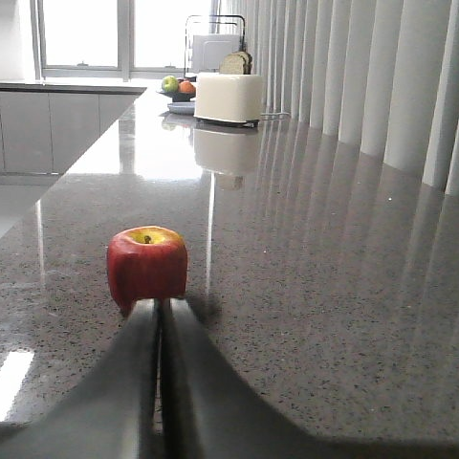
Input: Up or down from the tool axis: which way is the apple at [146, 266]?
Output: Down.
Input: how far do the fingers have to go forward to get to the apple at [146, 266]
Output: 23.7 centimetres.
